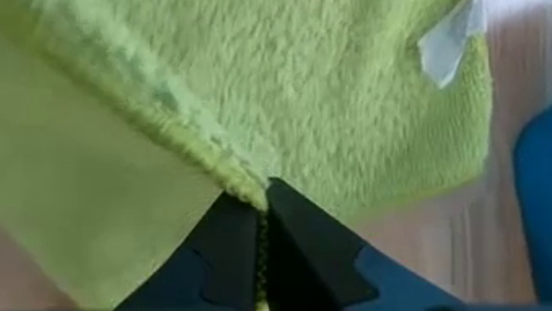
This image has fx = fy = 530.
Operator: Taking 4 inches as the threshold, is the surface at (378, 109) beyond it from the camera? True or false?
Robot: True
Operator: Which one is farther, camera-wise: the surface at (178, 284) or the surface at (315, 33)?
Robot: The surface at (315, 33)
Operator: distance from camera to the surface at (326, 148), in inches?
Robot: Approx. 7.7 inches
